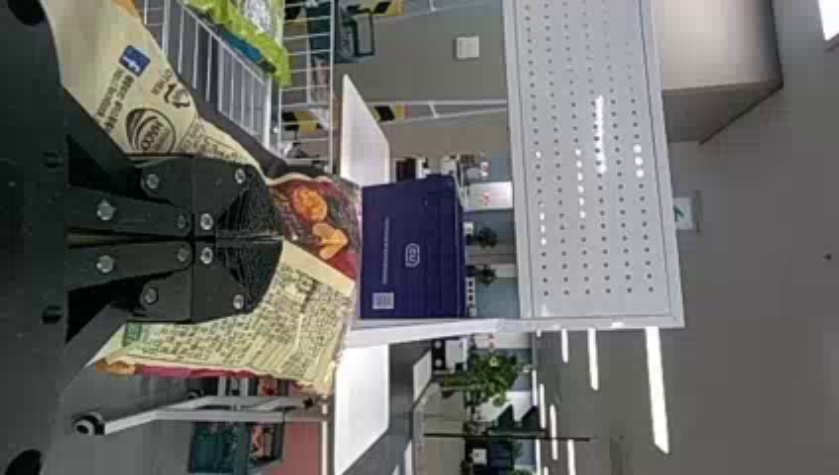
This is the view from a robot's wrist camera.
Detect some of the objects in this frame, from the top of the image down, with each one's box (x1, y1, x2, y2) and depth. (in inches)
- white perforated metal panel: [505, 0, 683, 327]; 20.9 in
- green snack bag: [186, 0, 291, 87]; 19.8 in
- dark blue box: [360, 174, 467, 319]; 55.7 in
- green potted plant: [475, 265, 497, 285]; 525.1 in
- green potted plant: [437, 352, 524, 408]; 294.3 in

